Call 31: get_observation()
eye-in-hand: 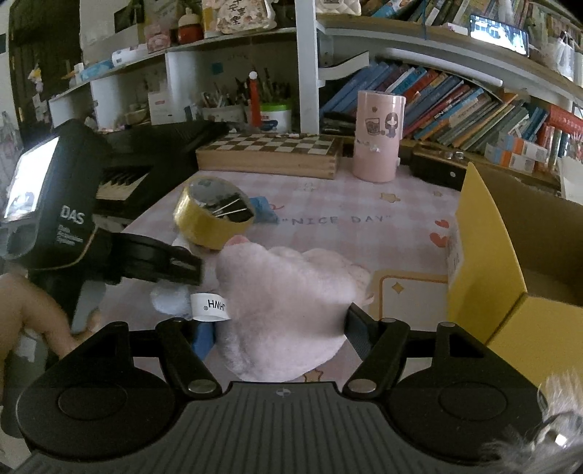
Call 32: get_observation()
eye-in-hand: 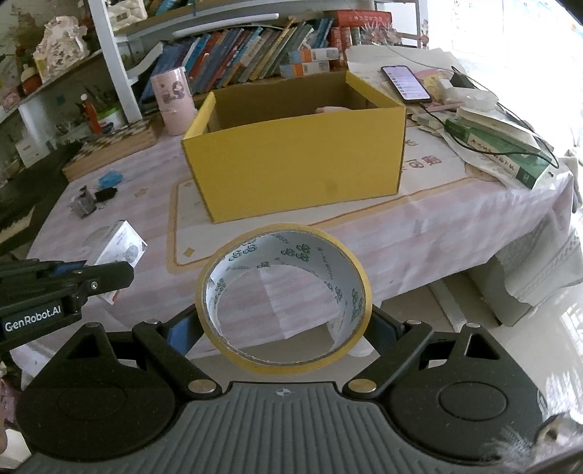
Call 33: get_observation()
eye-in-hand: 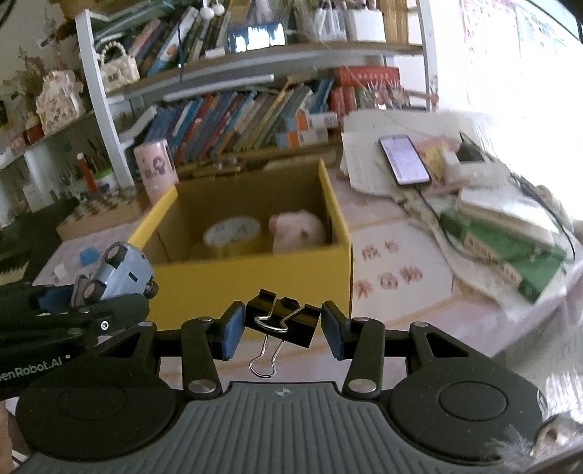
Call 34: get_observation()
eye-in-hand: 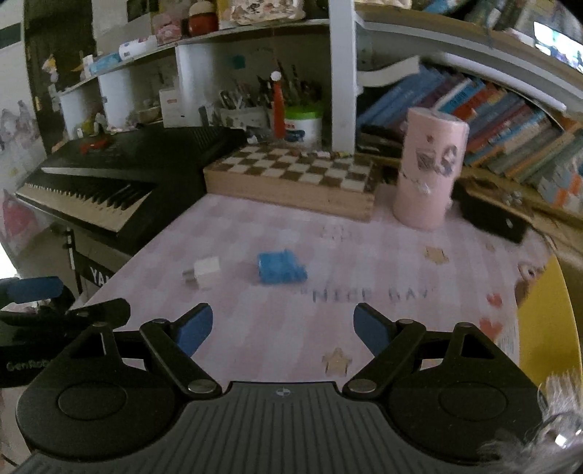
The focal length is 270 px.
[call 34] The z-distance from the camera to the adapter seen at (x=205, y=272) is 0.278m.
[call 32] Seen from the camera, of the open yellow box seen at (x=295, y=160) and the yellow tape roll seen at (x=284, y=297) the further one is the yellow tape roll.
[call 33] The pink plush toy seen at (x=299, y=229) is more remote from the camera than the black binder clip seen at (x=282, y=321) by 0.191m.
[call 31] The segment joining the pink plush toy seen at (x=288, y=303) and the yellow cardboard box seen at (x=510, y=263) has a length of 0.128m.
